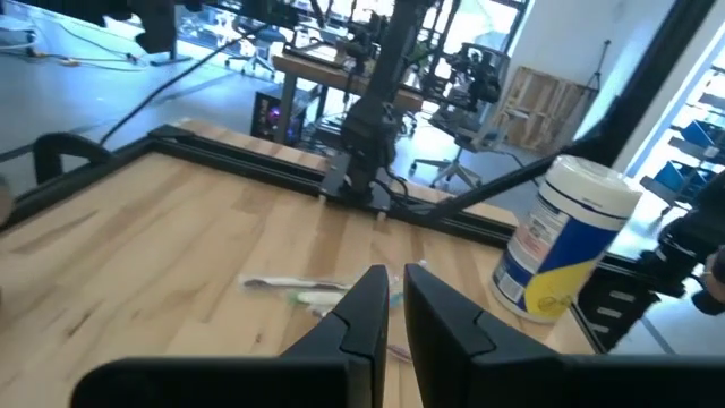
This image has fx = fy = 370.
| range to pixel [112, 164] | 54 centimeters |
| range to pixel [26, 37] | 323 centimeters |
| range to pixel [480, 143] | 278 centimeters |
| range to pixel [329, 81] | 173 centimeters |
| range to pixel [216, 354] | 34 centimeters |
| range to pixel [167, 65] | 375 centimeters |
| viewer distance to pixel [604, 142] | 56 centimeters |
